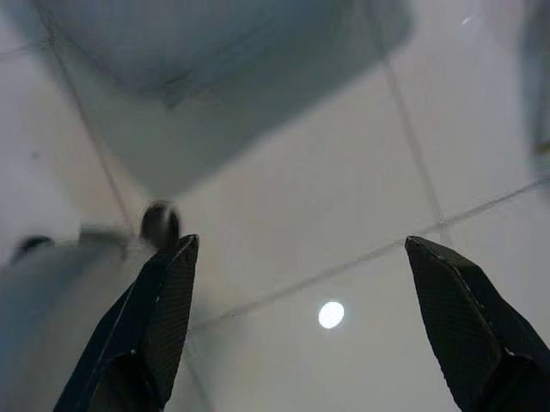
Operator: How far is the spot at (412, 227) from me, looking through this camera in inches? No need to be exact. Answer in JSON.
Robot: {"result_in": 26}
Operator: Are the camera and the spot at (452, 289) separated by more than 4 inches? Answer in JSON.
Robot: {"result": false}
Operator: Which sits closer to the camera, the spot at (504, 354) or the spot at (249, 281), in this frame? Answer in JSON.
Robot: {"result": "spot at (504, 354)"}
Operator: In the actual world, the spot at (313, 275) is how far from the spot at (452, 289) in inches? No need to be exact. Answer in JSON.
Robot: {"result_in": 22}
